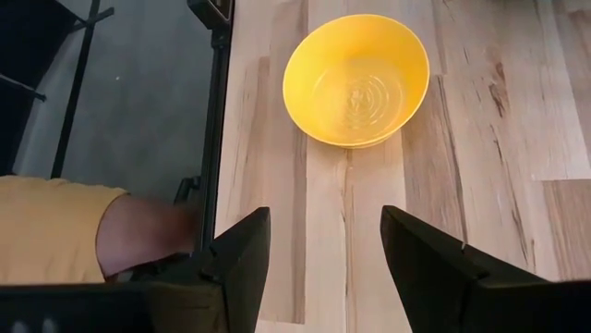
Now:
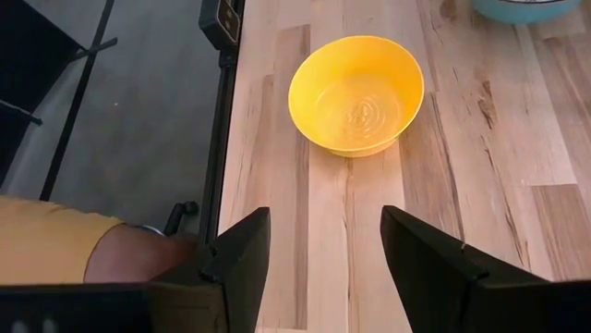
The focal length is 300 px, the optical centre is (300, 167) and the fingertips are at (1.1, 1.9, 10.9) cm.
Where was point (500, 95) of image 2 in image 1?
[513, 79]
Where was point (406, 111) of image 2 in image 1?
[410, 100]
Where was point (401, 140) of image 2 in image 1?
[403, 128]
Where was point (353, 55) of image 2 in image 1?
[353, 35]
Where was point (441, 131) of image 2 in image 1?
[448, 120]
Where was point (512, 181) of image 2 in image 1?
[521, 175]
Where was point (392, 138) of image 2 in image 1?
[394, 130]
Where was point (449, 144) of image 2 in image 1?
[455, 134]
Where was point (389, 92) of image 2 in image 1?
[392, 76]
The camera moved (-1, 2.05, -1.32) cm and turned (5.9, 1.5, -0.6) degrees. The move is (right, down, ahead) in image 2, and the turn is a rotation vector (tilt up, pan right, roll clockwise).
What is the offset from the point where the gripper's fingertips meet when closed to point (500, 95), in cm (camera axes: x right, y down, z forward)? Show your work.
Match in image 1: (513, 79)
Lens distortion: small
Corrected for the turn = (513, 79) rotated by (-5.9, -1.5, 0.6) degrees = (497, 115)
Disparity in y = 115 - 95 = 20 px
Pixels from centre = 115 - 167 = -52 px
Depth = (focal length * move down - pixels from centre * move ahead) / disparity = (300 * 2.05 - (-52) * (-1.32)) / 20 = (615 - 68.64) / 20 = 546.36 / 20 = 27.3 cm
Right of the camera ~ 18.4 cm
Down from the camera ~ -6.6 cm
From the fingertips = (right, down, depth) - fingertips = (18.4, -6.6, 27.3) - (1.1, 1.9, 10.9) = (17.3, -8.5, 16.4) cm
Between the fingers? no
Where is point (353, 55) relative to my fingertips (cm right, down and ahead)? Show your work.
Match in image 1: (353, 35)
Lens distortion: small
Corrected for the turn = (353, 35) rotated by (-5.9, -1.5, 0.6) degrees = (344, 71)
Disparity in y = 71 - 55 = 16 px
Pixels from centre = 71 - 167 = -96 px
Depth = (focal length * move down - pixels from centre * move ahead) / disparity = (300 * 2.05 - (-96) * (-1.32)) / 16 = (615 - 126.72) / 16 = 488.28 / 16 = 30.5 cm
Right of the camera = (x - centre x) * depth / focal length = (353 - 300) * 30.5 / 300 = 5.4 cm
Down from the camera = (y - centre y) * depth / focal length = (55 - 167) * 30.5 / 300 = -11.4 cm
From the fingertips = (right, down, depth) - fingertips = (5.4, -11.4, 30.5) - (1.1, 1.9, 10.9) = (4.3, -13.3, 19.6) cm
Between the fingers? no
